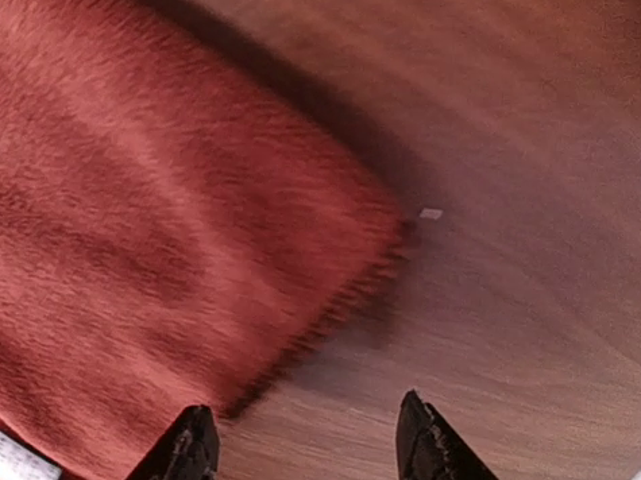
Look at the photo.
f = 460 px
Which way, right or left, would I slide the gripper in a photo edit to move it toward the small white tag at (31, 476)?
a) right
b) left
b) left
After mirroring the image top-to-bottom, on which side of the gripper, right or left, would the small white tag at (31, 476) sit?
a) right
b) left
b) left
Relative to the rust-red towel at (112, 233), is the camera's pointing error a leftward one?
a) yes
b) no
b) no
Is the right half of the image free of the part of the rust-red towel at (112, 233)?
a) no
b) yes
b) yes
